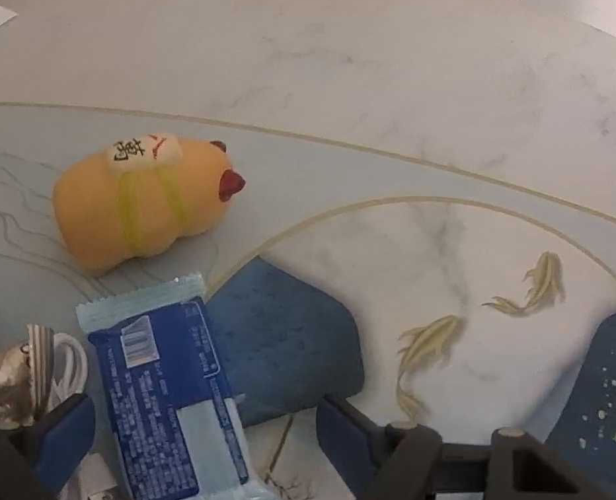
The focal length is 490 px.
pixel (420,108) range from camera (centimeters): 28.8
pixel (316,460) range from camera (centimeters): 16.0
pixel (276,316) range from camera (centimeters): 19.5
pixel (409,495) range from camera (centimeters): 7.1
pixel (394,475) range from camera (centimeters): 7.8
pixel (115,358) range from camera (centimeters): 16.3
